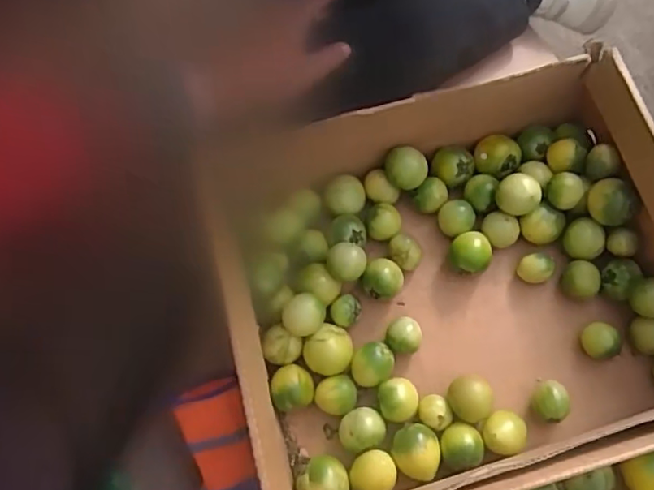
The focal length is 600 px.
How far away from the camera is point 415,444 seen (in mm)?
434

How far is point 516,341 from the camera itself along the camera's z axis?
0.489 metres

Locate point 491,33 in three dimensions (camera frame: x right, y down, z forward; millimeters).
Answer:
(157, -201, 570)

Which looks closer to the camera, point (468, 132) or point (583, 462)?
point (583, 462)

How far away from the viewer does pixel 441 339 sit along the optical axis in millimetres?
499

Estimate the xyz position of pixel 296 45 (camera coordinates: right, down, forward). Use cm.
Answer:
(-2.2, -15.2, 47.0)

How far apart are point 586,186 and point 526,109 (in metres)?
0.082

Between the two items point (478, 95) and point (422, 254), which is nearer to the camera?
point (478, 95)

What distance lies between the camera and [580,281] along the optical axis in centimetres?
47.2

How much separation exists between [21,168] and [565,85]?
0.397m

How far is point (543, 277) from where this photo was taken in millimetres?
485

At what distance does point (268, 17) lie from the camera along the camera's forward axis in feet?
1.527

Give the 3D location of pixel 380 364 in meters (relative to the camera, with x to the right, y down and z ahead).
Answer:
(0.042, 0.093, 0.461)

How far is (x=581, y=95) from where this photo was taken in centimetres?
48.7

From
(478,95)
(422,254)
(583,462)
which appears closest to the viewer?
(583,462)

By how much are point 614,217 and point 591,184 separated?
1.37 inches

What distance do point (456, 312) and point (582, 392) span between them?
11.9cm

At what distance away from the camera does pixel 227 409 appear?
0.451 metres

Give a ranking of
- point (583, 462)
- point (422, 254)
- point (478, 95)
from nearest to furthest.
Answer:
point (583, 462) → point (478, 95) → point (422, 254)

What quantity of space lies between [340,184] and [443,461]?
0.233 metres

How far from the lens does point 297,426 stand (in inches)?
18.77

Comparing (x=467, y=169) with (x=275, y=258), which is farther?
(x=467, y=169)

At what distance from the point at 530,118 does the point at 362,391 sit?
0.268 metres
